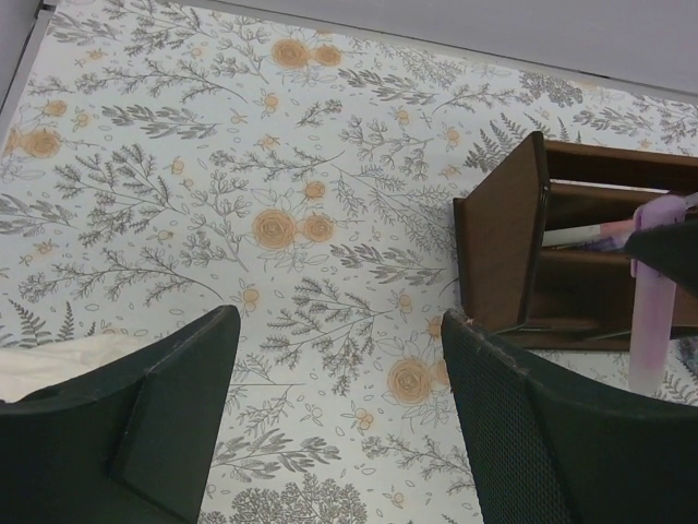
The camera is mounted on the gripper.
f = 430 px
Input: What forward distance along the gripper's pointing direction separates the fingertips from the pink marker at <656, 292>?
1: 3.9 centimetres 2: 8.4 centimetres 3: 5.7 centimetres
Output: 3
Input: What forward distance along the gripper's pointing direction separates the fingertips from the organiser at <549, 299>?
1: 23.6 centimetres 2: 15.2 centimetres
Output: 2
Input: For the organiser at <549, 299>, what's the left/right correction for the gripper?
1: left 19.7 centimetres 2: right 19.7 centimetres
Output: 2
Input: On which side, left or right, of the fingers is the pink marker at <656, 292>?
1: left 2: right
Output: 2
